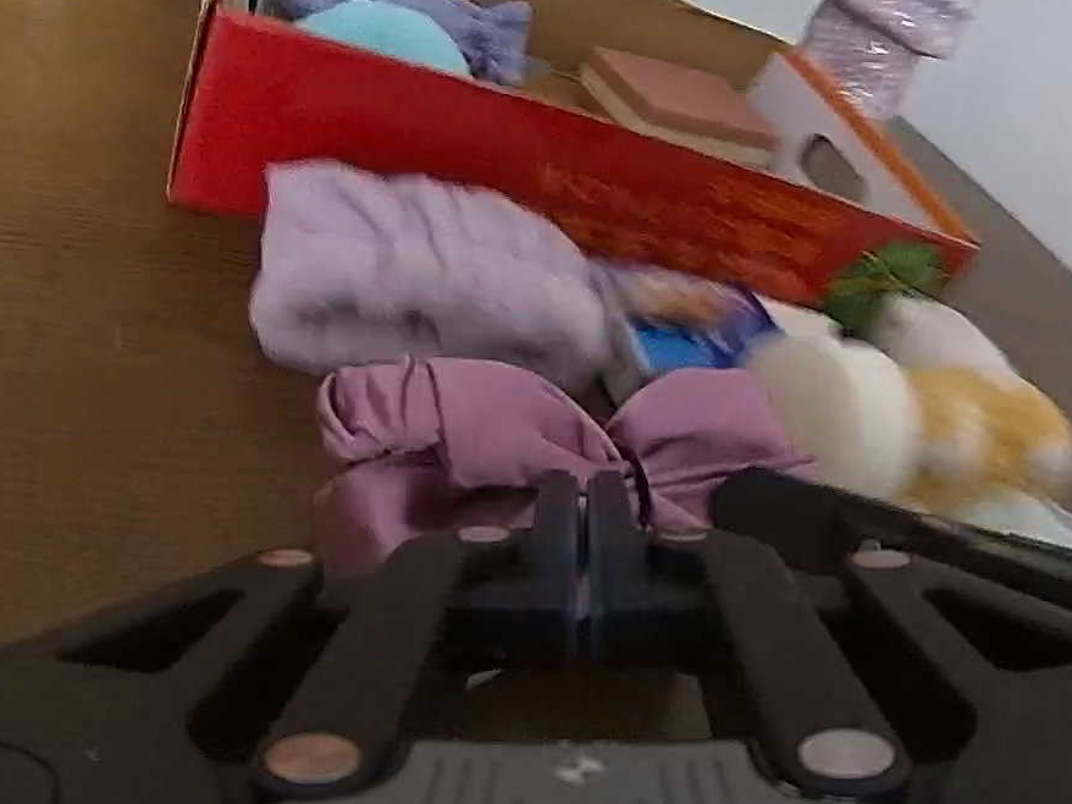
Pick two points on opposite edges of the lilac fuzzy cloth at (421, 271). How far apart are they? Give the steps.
True size ≈ 9.6 cm
Edge pixels: (260, 263), (593, 281)
Size in the image = √((593 − 260)² + (281 − 263)²) = 333 px
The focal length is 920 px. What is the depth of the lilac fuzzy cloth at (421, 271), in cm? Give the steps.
Distance = focal length × true size ÷ size in the image = 920 × 9.6 ÷ 333 = 26.5 cm
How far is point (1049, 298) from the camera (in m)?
0.633
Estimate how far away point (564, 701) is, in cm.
19.5
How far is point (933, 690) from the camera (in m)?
0.066
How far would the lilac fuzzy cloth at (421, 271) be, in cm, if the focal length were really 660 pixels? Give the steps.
Distance = focal length × true size ÷ size in the image = 660 × 9.6 ÷ 333 = 19.0 cm
